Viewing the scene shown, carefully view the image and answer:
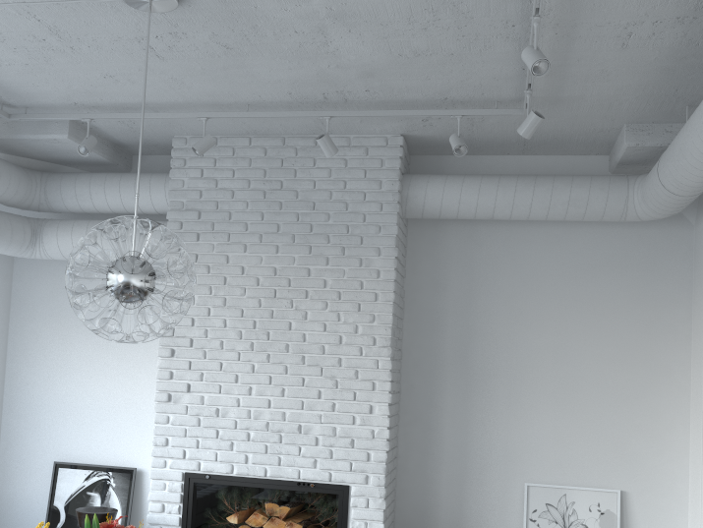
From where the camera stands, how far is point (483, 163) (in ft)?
21.2

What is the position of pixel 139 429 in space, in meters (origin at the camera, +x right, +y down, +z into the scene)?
(-1.65, 1.28, 6.65)

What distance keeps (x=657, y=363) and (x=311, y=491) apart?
2540mm

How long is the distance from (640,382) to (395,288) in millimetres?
1841

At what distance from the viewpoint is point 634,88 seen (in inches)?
193

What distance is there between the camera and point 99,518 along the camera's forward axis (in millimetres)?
5687

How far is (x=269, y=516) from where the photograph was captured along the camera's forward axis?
5815 mm

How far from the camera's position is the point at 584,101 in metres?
5.14

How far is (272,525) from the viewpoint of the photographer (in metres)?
5.80

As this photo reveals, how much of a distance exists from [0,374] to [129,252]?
397cm

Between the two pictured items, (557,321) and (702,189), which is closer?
(702,189)

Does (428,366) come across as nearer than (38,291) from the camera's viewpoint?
Yes

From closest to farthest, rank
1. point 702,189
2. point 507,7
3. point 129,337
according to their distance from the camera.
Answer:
1. point 129,337
2. point 507,7
3. point 702,189

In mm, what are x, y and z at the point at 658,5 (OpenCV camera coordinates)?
(1302, -1097, 3817)

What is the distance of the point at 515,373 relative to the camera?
20.5 feet

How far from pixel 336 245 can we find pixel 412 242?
75 cm

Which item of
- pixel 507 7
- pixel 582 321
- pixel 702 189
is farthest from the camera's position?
pixel 582 321

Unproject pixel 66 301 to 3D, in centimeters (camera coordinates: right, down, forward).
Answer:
(-228, 30, 688)

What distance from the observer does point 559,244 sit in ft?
20.7

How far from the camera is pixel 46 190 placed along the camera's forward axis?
21.3ft

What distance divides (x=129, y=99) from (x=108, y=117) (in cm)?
23

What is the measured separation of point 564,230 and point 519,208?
554 mm

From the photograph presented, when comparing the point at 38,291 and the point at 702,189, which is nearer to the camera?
the point at 702,189
